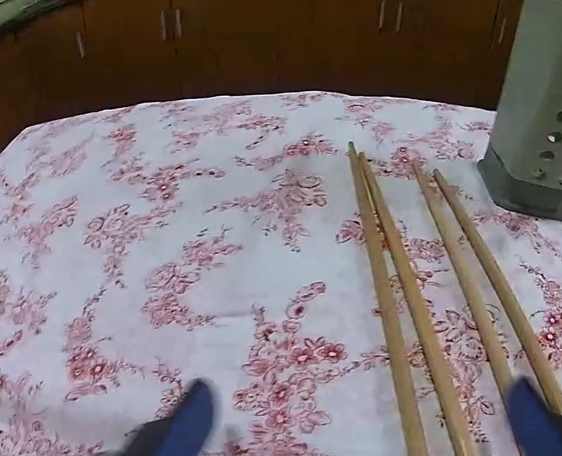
### How far away does the spot at pixel (490, 10) sit from the point where this was shot? Report lengths in meters.
1.075 m

### Say the depth of the spot at pixel (453, 122). Report lengths in meters.
0.318 m

### Answer this for the image: the spot at pixel (516, 118) closer to the camera than the spot at pixel (433, 353)? True or false?
false

